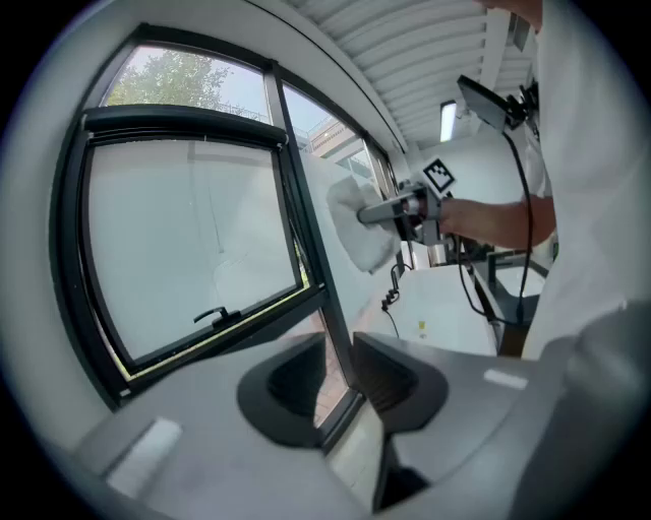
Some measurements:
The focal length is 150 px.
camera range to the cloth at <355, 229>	24.6cm
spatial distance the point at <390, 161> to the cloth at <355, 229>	316.4cm
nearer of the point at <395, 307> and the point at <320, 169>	the point at <320, 169>
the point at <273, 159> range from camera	63.8cm
